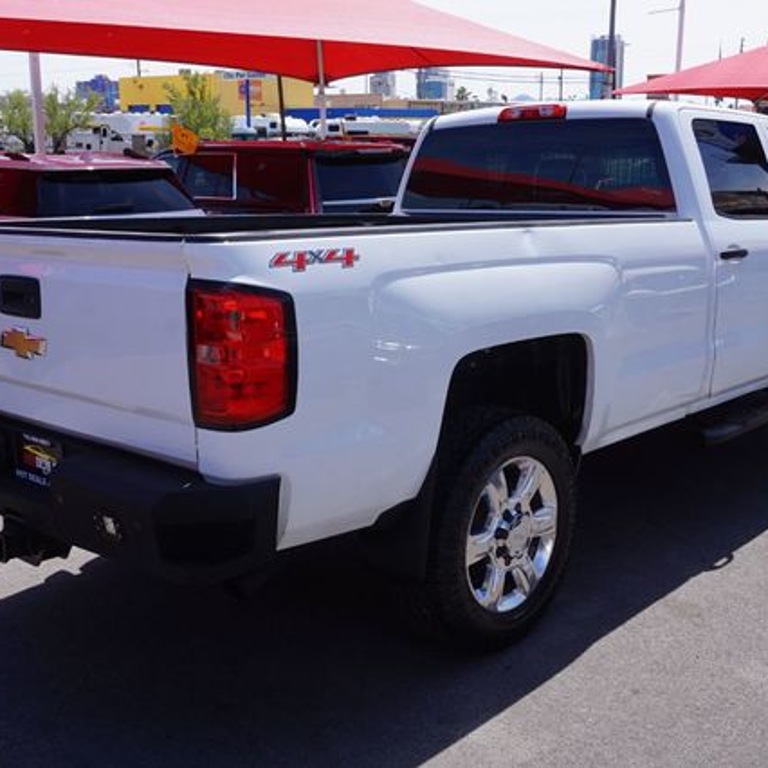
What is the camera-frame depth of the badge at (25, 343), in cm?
302.7
